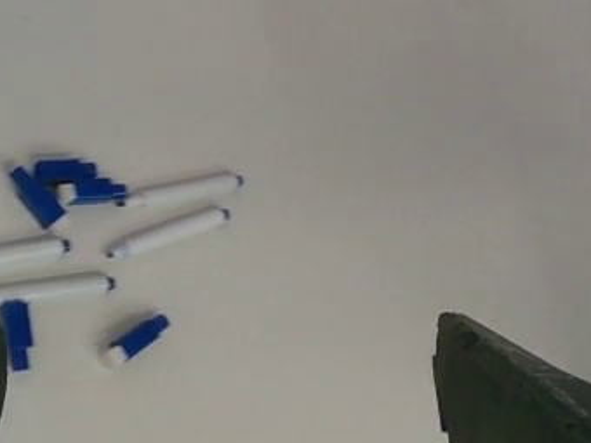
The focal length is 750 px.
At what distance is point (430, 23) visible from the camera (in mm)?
644

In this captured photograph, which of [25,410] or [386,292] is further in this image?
[386,292]

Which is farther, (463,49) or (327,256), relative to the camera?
(463,49)

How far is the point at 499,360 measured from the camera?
11.6 cm

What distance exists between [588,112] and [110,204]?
20.86 inches

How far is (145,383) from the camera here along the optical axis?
40.0cm

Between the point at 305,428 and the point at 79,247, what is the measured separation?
6.98 inches

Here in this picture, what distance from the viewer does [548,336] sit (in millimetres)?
627

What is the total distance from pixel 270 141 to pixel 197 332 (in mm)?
143

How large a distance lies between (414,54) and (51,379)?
15.61 inches

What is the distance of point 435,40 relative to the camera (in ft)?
2.105

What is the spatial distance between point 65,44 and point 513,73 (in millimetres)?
431

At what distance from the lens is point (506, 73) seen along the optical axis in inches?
27.28

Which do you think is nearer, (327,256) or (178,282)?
(178,282)

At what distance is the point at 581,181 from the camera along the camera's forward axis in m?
0.719

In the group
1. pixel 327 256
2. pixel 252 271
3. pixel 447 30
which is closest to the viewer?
pixel 252 271

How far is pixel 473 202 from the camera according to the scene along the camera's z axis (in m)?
0.616

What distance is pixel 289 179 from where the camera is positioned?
1.647 ft

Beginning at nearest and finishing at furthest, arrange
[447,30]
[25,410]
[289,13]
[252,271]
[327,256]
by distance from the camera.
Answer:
1. [25,410]
2. [252,271]
3. [327,256]
4. [289,13]
5. [447,30]

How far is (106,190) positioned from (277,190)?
4.96 inches

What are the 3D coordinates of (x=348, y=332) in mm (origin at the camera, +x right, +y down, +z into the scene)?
(33, 74, 498)

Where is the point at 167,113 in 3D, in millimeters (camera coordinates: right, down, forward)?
(-80, -66, 457)

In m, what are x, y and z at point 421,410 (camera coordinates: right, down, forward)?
(0.085, 0.130, 0.520)
